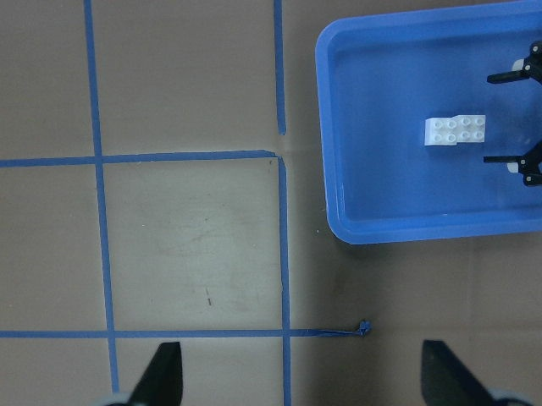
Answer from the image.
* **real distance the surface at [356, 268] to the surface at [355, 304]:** 49mm
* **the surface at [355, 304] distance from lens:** 518mm
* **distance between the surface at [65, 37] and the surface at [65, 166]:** 164mm
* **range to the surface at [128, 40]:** 498mm
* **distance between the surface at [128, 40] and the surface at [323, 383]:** 518mm
